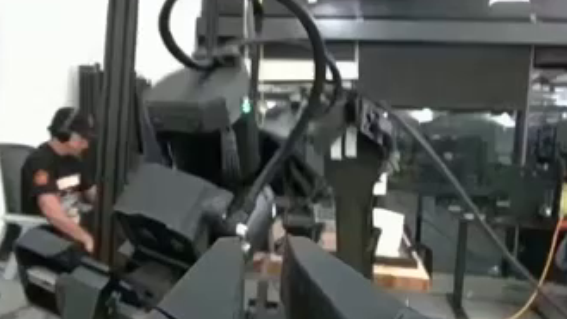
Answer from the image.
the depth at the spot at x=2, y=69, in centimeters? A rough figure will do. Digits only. 431
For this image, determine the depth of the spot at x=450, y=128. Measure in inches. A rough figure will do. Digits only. 183
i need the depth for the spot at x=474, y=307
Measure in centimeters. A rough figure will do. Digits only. 405
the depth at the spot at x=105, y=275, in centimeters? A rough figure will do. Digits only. 30
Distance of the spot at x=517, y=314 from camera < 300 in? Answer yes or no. yes
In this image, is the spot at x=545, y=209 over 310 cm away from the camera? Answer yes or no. yes
